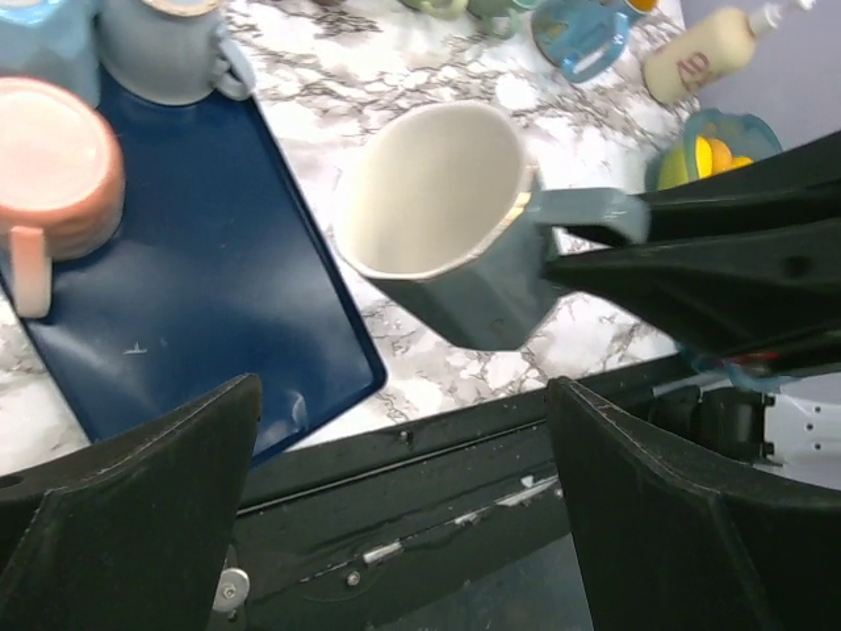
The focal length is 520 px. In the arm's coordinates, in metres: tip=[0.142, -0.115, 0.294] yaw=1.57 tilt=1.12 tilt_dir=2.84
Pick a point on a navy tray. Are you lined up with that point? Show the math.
Navy tray: pixel (214, 285)
Where the gripper would land if lowered straight down: (222, 397)
Offset right in the image ≈ -0.011 m
Offset up in the image ≈ 0.085 m
Image right, in the arm's axes = (cos(yaw), sin(yaw)) = (cos(1.57), sin(1.57)) = (0.001, 1.000)
Image up, in the arm's axes = (-sin(yaw), cos(yaw)) = (-1.000, 0.001)
Move = offset right × image right + offset up × image up = -0.011 × (0.001, 1.000) + 0.085 × (-1.000, 0.001) = (-0.085, -0.011) m
Goal = tip + move = (0.142, -0.115) + (-0.085, -0.011) = (0.057, -0.126) m
Length of the move = √((-0.085)² + (-0.011)²) = 0.086 m
Lined up (within 0.02 m)? 0.086 ≥ 0.02, so no
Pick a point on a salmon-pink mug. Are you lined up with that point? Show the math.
Salmon-pink mug: pixel (62, 176)
Where the gripper would land if lowered straight down: (222, 397)
Offset right in the image ≈ -0.105 m
Offset up in the image ≈ 0.116 m
Image right, in the arm's axes = (cos(yaw), sin(yaw)) = (cos(1.57), sin(1.57)) = (0.001, 1.000)
Image up, in the arm's axes = (-sin(yaw), cos(yaw)) = (-1.000, 0.001)
Move = offset right × image right + offset up × image up = -0.105 × (0.001, 1.000) + 0.116 × (-1.000, 0.001) = (-0.116, -0.105) m
Goal = tip + move = (0.142, -0.115) + (-0.116, -0.105) = (0.026, -0.220) m
Length of the move = √((-0.116)² + (-0.105)²) = 0.156 m
Lined up (within 0.02 m)? 0.156 ≥ 0.02, so no
